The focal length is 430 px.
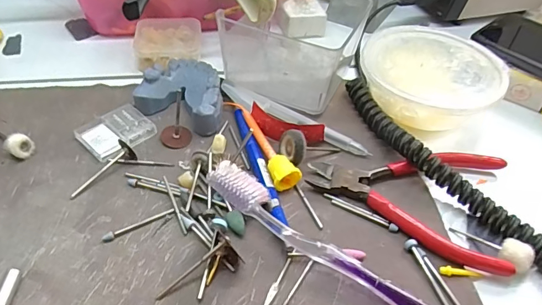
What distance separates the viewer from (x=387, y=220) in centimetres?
25.9

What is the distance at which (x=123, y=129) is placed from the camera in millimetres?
299

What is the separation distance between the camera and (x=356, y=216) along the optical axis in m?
0.27

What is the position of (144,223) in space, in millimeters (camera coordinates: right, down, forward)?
(-74, 42, 252)

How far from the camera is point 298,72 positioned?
0.36 meters

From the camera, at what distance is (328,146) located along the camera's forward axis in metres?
0.30

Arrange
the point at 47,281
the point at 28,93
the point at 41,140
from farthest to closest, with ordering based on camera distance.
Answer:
1. the point at 28,93
2. the point at 41,140
3. the point at 47,281

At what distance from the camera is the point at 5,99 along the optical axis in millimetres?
325

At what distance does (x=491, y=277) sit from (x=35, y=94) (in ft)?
1.11

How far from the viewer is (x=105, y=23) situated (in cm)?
39.0

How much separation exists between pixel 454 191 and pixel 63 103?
0.28 m

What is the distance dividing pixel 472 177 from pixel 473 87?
0.207 ft

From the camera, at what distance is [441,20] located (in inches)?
17.29

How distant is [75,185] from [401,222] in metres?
0.20

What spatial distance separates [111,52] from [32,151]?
0.433 feet

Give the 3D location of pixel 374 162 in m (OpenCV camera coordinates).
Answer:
(0.072, 0.007, 0.298)

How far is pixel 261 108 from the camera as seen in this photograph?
0.31 m

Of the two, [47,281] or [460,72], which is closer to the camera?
[47,281]

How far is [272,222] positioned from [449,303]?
0.338 feet

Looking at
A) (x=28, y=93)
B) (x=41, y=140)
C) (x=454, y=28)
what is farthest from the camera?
(x=454, y=28)

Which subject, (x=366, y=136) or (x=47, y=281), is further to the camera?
(x=366, y=136)

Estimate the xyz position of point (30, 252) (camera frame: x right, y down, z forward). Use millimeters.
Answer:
(-132, 55, 235)

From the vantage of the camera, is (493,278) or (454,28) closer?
(493,278)
